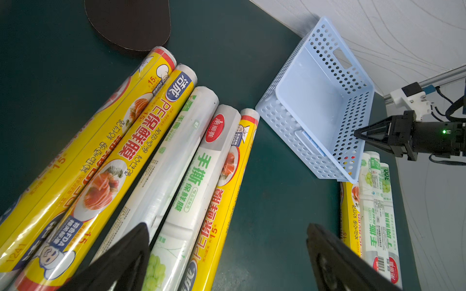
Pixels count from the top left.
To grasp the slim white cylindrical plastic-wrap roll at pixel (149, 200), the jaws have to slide left.
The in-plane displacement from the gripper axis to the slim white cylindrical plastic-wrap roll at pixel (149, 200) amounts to 3.8 inches to the left and 2.4 inches down.
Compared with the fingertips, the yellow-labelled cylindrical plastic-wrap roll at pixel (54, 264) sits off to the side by 6.6 inches to the left.
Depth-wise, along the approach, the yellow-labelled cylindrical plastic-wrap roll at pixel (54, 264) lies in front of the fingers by 1.1 inches.
